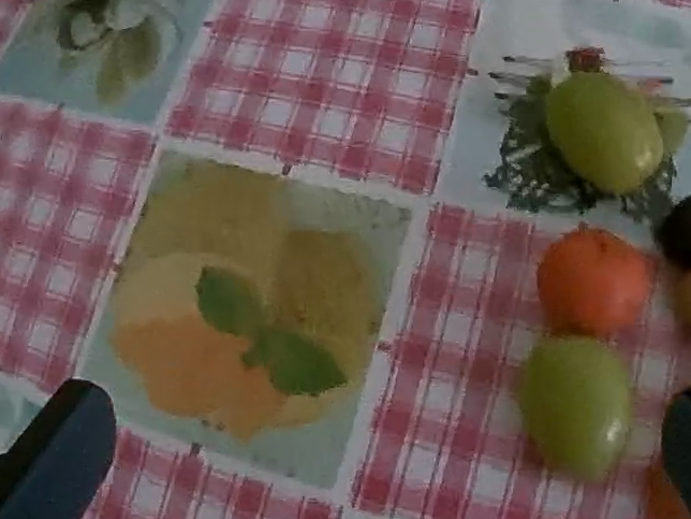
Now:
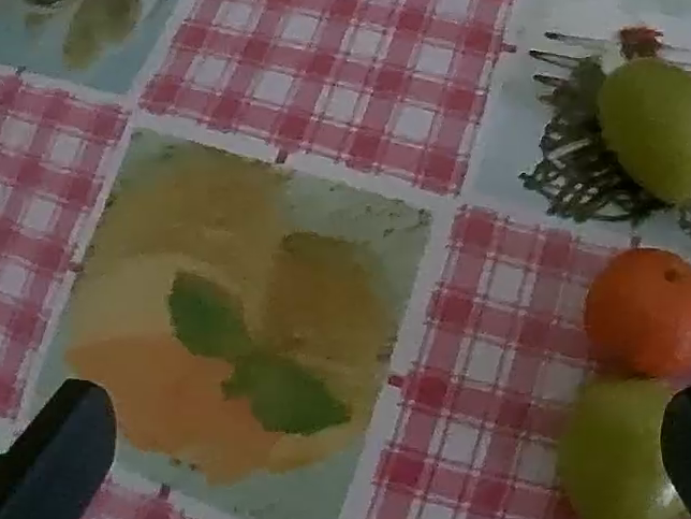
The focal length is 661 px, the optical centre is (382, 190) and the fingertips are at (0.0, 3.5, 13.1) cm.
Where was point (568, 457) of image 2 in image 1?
[531, 406]
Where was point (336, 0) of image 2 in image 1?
[326, 38]
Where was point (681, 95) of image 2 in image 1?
[615, 105]
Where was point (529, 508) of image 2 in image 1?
[501, 451]
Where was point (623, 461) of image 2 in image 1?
[578, 407]
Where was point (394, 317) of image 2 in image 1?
[382, 295]
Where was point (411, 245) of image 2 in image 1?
[394, 236]
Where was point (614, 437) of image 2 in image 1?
[569, 388]
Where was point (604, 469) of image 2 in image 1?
[563, 415]
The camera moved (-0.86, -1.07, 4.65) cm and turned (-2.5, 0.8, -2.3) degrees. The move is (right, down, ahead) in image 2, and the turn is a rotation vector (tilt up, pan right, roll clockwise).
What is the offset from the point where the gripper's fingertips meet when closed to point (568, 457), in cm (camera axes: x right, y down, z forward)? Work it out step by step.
Same point in image 1: (531, 406)
Lens distortion: too large to triangulate
Estimated depth ≈ 16.4 cm
Right of the camera ≈ 5.0 cm
Down from the camera ≈ 7.2 cm
Offset = (right, down, depth) - fingertips = (5.0, 7.2, 16.4) - (0.0, 3.5, 13.1) = (5.0, 3.7, 3.3) cm
Is that point where the fingertips would close? no
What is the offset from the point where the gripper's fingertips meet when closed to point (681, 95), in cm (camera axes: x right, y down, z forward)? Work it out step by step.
Same point in image 1: (615, 105)
Lens distortion: too large to triangulate
Estimated depth ≈ 18.8 cm
Right of the camera ≈ 9.3 cm
Down from the camera ≈ -3.0 cm
Offset = (right, down, depth) - fingertips = (9.3, -3.0, 18.8) - (0.0, 3.5, 13.1) = (9.3, -6.5, 5.7) cm
Is that point where the fingertips would close? no
